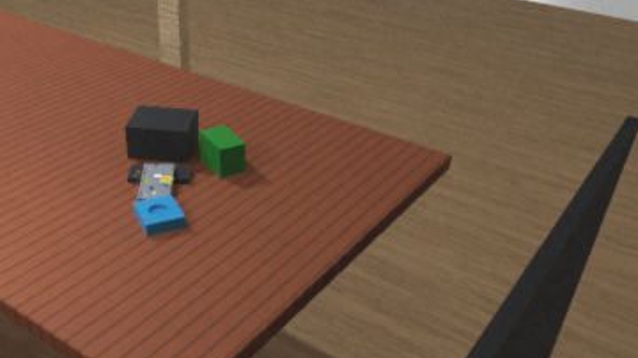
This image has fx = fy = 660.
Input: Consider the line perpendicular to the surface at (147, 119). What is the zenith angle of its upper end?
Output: 1°.
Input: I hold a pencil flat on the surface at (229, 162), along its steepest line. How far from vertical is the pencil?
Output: 0°.
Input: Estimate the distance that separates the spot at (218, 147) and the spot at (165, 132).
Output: 10 centimeters.
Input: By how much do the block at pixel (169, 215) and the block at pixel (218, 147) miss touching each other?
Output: 11 centimeters.
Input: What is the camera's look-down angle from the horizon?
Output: 30°.
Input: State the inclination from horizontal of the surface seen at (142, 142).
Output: 90°.
